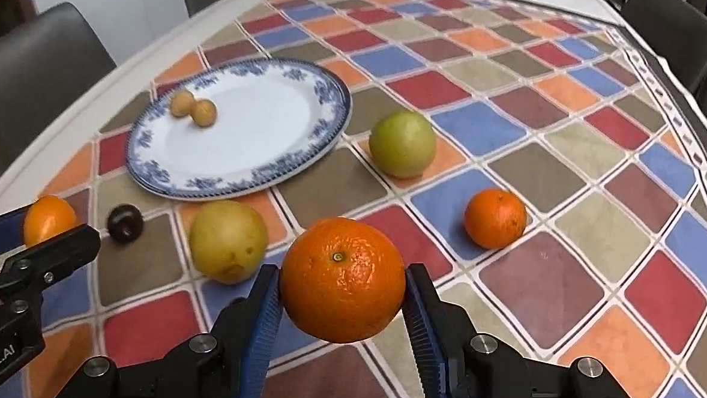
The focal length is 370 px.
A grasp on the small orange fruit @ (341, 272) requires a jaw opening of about 37 mm.
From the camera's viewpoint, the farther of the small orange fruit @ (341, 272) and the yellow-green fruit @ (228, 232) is the yellow-green fruit.
